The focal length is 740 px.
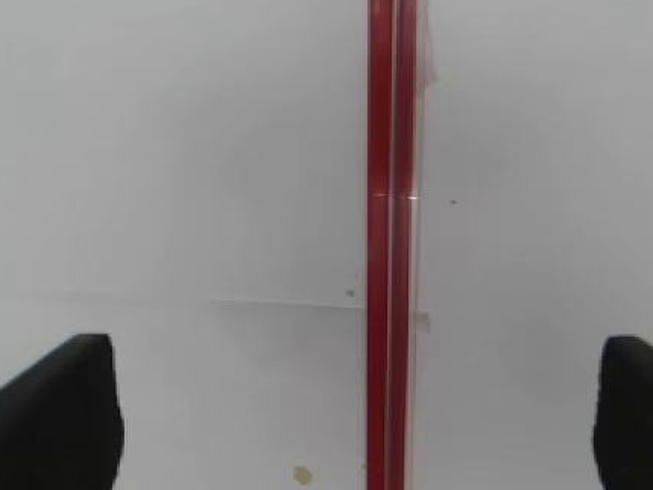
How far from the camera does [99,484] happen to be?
0.116 metres

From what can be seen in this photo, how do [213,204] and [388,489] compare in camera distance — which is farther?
[388,489]

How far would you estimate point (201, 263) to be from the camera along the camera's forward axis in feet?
0.610

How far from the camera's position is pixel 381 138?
17.2 centimetres

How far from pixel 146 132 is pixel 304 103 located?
0.038 meters

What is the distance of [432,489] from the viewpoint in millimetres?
210

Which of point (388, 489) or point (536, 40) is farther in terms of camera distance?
point (388, 489)

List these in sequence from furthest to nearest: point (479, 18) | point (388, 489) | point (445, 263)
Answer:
point (388, 489), point (445, 263), point (479, 18)

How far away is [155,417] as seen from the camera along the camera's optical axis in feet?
0.670

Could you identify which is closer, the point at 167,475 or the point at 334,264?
the point at 334,264

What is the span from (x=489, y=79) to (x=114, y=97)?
0.086 m

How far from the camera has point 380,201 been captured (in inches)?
6.99

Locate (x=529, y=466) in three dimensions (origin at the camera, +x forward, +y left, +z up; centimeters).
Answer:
(20.6, -5.5, -6.0)

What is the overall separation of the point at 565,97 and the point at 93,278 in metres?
0.122

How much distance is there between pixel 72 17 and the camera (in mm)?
164

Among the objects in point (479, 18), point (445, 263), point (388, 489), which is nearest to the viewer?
point (479, 18)

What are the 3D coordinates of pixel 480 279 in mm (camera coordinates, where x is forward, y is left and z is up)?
(185, -39, -9)

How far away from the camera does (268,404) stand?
20.1 centimetres

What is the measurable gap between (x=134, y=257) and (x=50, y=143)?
33 mm

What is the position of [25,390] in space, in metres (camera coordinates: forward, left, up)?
(0.100, 0.039, -0.019)

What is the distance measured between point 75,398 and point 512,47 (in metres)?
0.115

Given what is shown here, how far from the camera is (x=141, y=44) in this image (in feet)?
0.543
